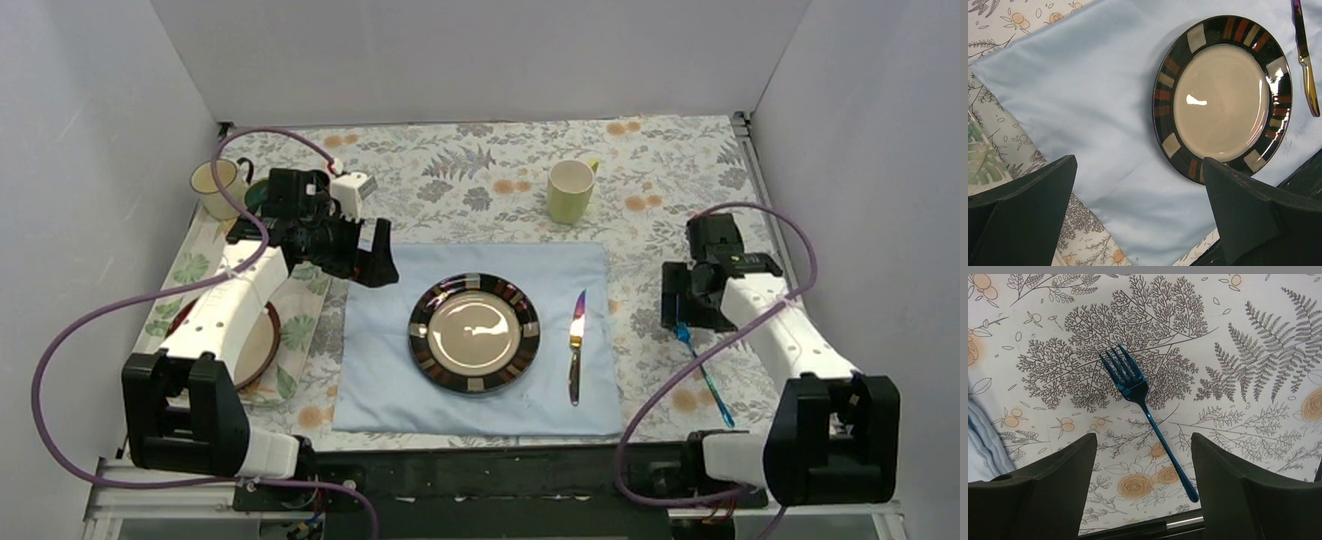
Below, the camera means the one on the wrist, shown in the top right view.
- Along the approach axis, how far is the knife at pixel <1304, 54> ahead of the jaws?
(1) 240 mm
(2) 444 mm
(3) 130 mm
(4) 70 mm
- 1
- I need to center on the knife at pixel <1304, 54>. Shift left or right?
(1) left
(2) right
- 2
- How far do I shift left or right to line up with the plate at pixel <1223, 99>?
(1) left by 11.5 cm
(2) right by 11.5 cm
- 2
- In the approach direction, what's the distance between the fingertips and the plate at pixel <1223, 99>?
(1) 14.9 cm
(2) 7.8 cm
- 1
